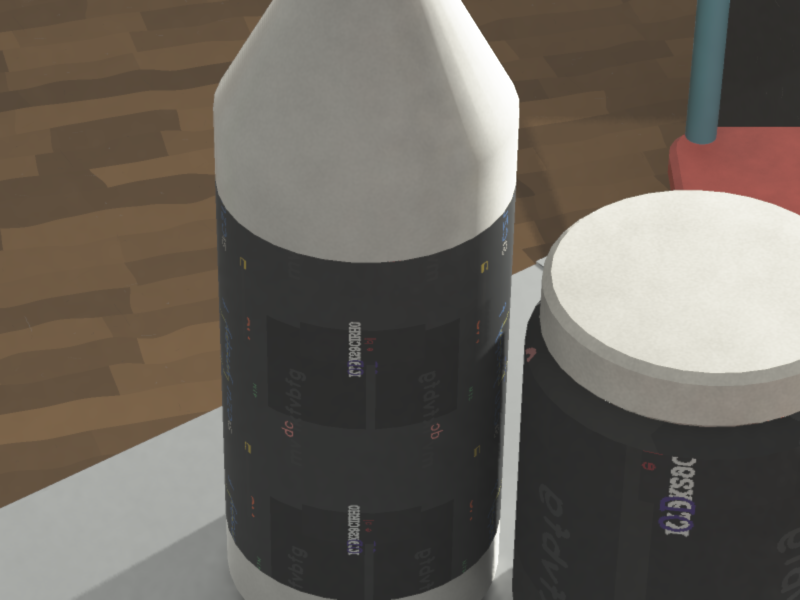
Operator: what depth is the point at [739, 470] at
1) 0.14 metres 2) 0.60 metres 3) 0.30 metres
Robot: 2
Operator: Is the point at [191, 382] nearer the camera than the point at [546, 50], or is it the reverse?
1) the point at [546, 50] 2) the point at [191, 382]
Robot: 2
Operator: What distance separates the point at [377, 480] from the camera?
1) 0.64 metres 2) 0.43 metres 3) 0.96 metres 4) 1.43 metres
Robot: 1
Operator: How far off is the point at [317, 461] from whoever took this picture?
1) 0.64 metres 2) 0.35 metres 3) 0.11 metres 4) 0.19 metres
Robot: 1
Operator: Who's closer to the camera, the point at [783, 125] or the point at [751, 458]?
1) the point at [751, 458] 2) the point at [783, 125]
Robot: 1
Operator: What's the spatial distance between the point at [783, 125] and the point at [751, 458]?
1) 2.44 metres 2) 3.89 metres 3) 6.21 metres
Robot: 1
